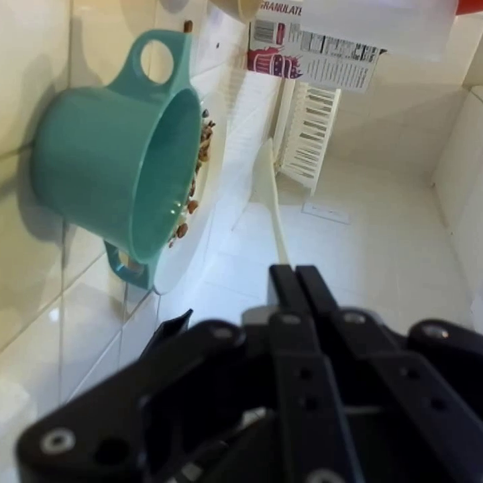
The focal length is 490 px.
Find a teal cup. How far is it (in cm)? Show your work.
Pixel: (117, 135)
Endpoints: (91, 231), (151, 30)
Size in the image = √((151 - 91)² + (231 - 30)²) = 210 px
Actual size ≈ 10.1 cm
Distance = focal length · actual size / size in the image = 490 · 10.1 / 210 = 23.6 cm
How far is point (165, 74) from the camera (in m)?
0.389
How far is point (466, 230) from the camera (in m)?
1.106
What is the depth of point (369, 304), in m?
0.882
